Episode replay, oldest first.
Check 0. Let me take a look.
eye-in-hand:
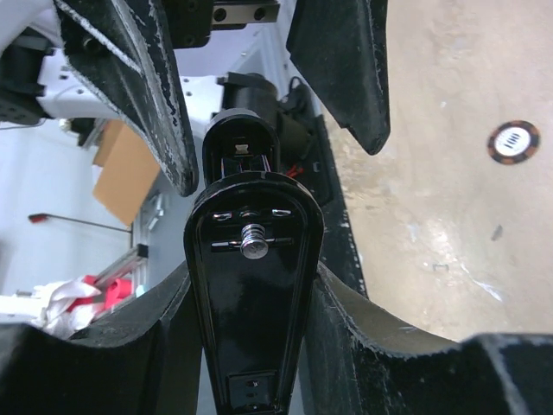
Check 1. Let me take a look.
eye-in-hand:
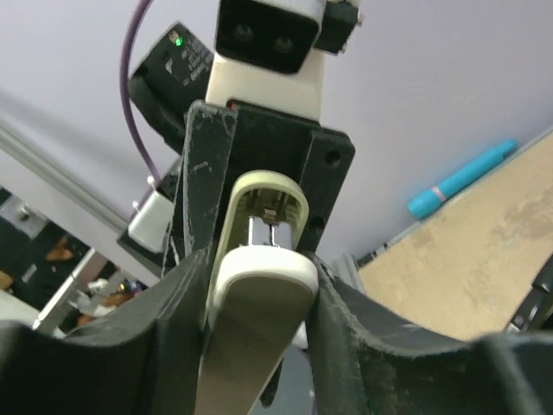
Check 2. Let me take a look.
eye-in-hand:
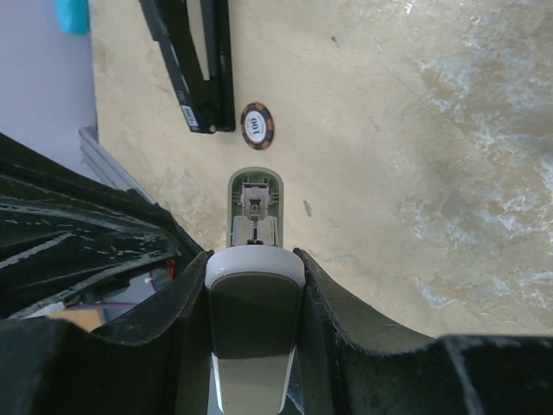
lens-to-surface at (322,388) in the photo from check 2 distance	3.4 in.
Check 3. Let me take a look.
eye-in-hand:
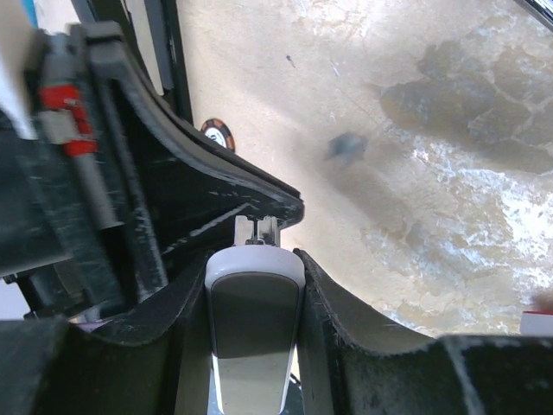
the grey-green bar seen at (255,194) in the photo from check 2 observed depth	7.3 in.
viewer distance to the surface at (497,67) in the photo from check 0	14.5 in.
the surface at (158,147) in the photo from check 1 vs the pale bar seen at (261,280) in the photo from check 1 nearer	The pale bar seen at (261,280) in the photo from check 1.
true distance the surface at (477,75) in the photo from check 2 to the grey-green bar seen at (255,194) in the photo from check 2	5.0 in.
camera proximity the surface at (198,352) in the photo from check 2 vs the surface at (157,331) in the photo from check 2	The surface at (157,331) in the photo from check 2.
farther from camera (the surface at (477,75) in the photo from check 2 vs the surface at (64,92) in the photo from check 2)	The surface at (64,92) in the photo from check 2.
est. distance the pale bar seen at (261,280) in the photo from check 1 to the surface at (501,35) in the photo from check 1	29.9 in.
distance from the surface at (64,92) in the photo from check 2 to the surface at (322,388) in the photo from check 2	26.0 in.
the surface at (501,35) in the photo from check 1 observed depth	26.3 in.
